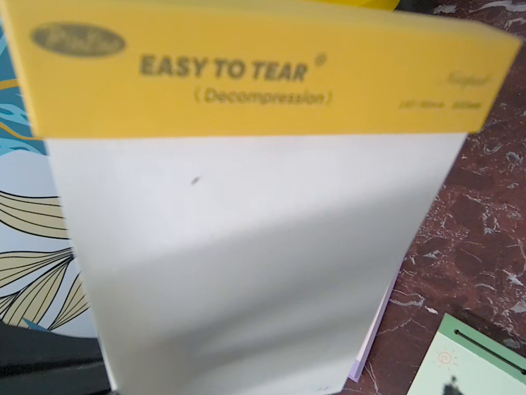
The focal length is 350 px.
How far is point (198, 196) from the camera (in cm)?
7.1
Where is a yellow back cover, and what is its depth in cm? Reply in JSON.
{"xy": [143, 57], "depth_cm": 5.3}
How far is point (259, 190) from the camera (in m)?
0.074
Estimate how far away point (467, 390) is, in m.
0.321
